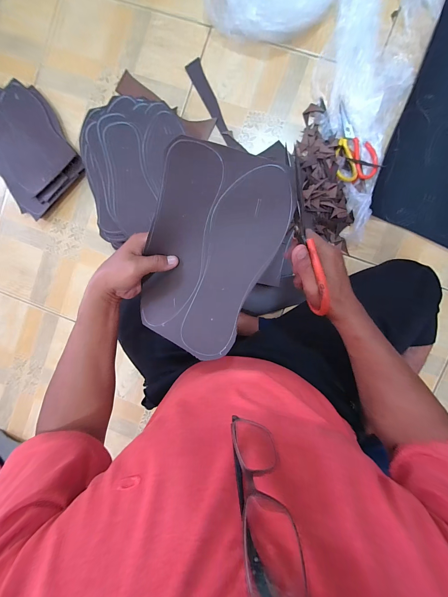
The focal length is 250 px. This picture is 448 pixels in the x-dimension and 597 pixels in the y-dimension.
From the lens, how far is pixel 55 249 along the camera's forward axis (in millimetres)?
655

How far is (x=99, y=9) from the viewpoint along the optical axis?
0.621m

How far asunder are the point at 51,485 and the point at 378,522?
0.912ft

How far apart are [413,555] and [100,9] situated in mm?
1098

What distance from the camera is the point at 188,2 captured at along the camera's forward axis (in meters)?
0.587

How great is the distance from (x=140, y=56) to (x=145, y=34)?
49 mm

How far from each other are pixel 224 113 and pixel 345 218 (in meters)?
0.385

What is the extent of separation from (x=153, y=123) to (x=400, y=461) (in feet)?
2.267

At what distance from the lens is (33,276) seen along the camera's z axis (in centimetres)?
66.1

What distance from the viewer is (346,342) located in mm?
348

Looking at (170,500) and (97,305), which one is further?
(97,305)

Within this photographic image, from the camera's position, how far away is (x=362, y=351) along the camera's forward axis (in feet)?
1.094

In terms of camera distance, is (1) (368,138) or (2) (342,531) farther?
(1) (368,138)

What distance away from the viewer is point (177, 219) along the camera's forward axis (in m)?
0.337

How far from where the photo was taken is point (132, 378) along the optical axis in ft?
2.194

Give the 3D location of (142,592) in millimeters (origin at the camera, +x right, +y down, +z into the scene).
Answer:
(-48, 175, 146)

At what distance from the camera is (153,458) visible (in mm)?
229

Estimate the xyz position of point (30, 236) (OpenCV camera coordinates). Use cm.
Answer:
(-51.2, -16.3, 65.2)

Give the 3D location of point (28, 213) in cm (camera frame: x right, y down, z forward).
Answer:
(-50.7, -22.1, 64.0)

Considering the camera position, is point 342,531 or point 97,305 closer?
point 342,531

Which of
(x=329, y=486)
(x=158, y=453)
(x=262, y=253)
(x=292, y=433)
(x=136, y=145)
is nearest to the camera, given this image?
(x=329, y=486)

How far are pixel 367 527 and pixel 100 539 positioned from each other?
0.636 ft

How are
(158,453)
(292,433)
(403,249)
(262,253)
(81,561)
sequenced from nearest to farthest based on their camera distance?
(81,561) < (158,453) < (292,433) < (262,253) < (403,249)
